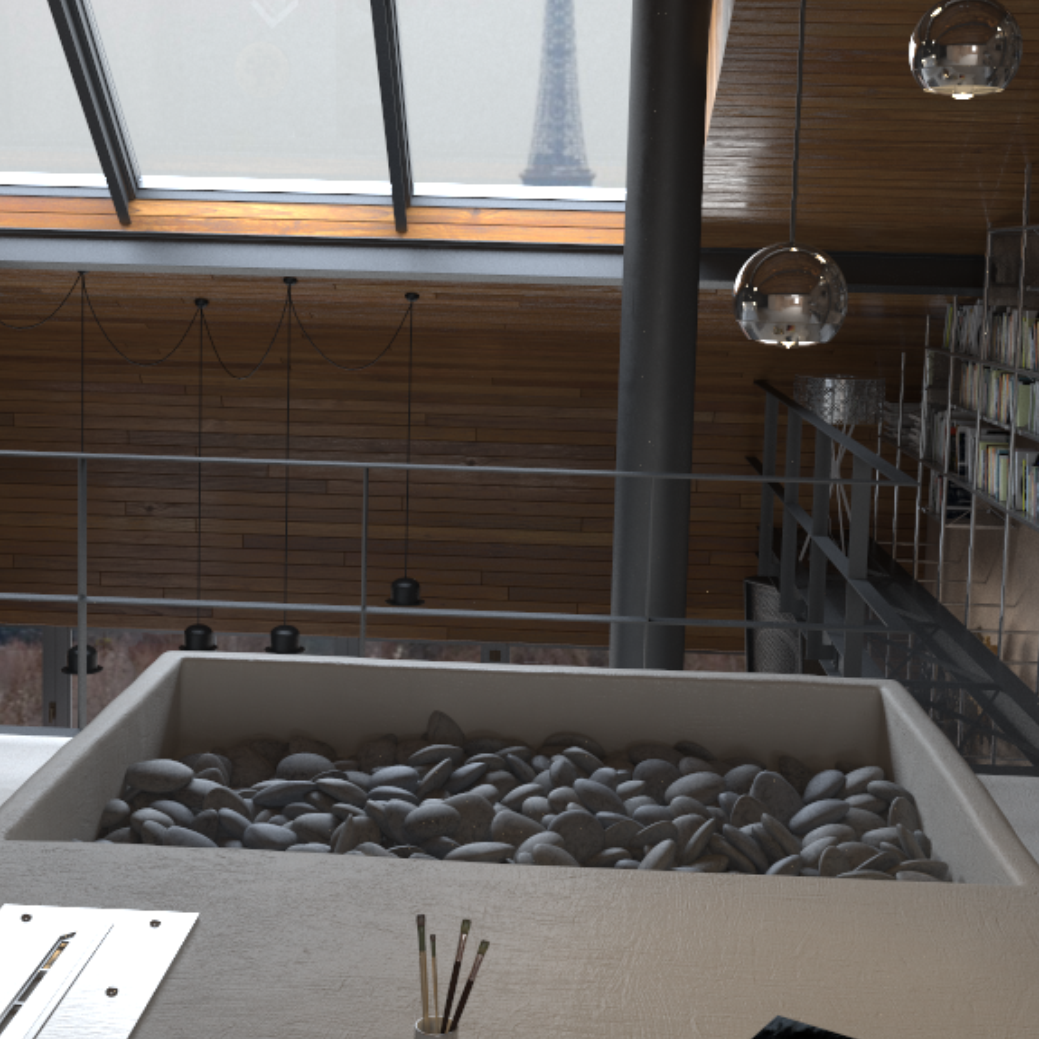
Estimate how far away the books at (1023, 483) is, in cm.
657.7
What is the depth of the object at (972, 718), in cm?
734.7
